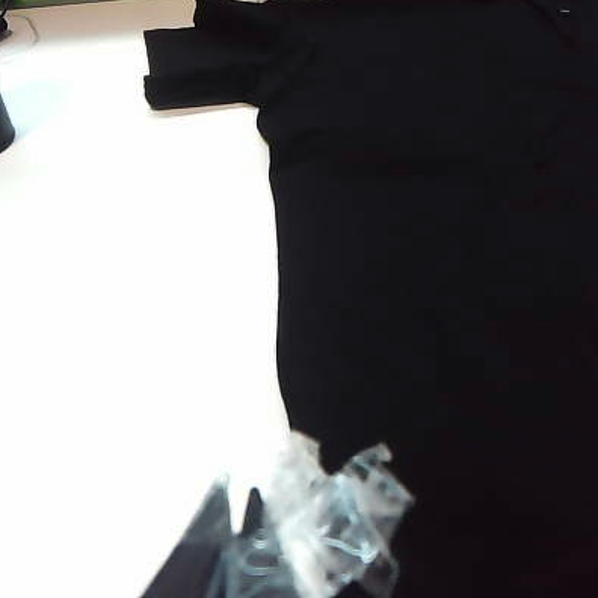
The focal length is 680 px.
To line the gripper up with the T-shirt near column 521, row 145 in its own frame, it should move 128 mm right and 62 mm down.
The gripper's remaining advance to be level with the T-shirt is 298 mm.
